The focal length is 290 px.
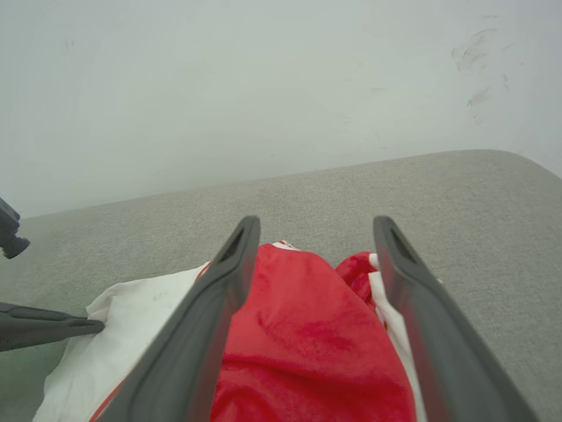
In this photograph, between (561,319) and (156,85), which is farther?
(156,85)

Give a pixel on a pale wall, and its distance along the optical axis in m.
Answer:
(290, 88), 0.550 m

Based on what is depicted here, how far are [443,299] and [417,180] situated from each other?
1.093 ft

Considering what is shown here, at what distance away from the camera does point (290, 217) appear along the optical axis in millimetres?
346

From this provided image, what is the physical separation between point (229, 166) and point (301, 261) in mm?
458

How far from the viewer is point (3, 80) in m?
0.583

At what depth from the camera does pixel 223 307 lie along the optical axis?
77 mm

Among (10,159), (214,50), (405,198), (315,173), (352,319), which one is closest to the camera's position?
(352,319)

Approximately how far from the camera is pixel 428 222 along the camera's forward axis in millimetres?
291

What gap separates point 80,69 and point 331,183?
529mm

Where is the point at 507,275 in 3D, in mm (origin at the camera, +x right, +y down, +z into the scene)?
(192, 55, 221)

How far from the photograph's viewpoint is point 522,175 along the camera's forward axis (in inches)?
13.25

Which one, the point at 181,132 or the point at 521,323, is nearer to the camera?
the point at 521,323

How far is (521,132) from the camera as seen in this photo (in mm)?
554

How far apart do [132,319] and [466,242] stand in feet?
1.045

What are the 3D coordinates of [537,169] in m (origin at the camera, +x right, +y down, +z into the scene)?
(0.351, -0.058, 0.348)

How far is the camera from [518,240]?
0.248 metres

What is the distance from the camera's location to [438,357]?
0.192 feet
